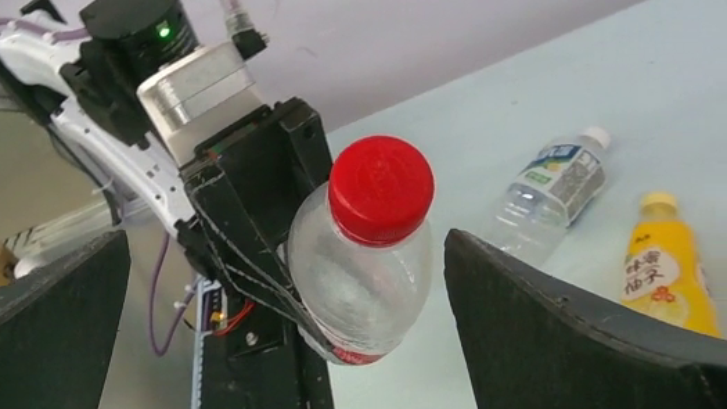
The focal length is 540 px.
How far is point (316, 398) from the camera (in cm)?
55.8
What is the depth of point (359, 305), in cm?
22.2
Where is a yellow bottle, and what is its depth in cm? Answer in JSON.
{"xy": [663, 286], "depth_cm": 42.7}
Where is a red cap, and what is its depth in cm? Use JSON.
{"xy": [381, 192], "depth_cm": 15.8}
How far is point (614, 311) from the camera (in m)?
0.089
